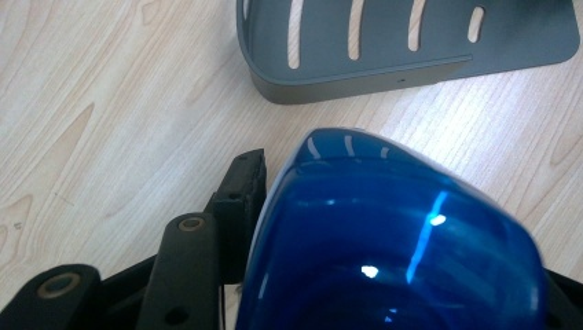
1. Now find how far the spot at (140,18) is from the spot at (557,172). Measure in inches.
11.7
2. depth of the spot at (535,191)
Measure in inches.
7.7
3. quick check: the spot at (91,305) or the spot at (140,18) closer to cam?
spot at (91,305)
